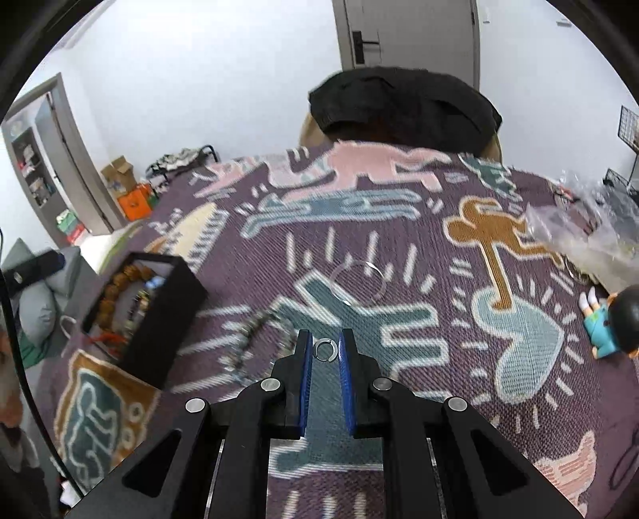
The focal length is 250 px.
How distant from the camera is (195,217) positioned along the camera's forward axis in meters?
0.347

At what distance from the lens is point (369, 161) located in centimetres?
36.6

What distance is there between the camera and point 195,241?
0.305m

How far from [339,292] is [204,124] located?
73.04 inches

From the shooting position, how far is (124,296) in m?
0.200

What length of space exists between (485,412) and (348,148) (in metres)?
0.406

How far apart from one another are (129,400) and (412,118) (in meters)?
0.693

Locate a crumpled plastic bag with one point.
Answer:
[587, 228]

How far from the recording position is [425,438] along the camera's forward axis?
5.3cm

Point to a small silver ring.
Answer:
(326,349)

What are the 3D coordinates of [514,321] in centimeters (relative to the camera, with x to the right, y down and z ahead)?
(17.3, 4.3, 17.1)

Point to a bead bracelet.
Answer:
[248,339]

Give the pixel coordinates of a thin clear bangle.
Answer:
[360,282]

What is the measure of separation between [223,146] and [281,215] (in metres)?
1.676

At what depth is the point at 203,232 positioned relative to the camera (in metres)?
0.315

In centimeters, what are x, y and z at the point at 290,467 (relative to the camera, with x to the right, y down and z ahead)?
(-2.2, 13.1, 12.9)

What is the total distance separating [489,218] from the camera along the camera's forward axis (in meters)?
0.260

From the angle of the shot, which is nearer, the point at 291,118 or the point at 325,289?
the point at 325,289

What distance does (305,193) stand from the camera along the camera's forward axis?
0.339 metres
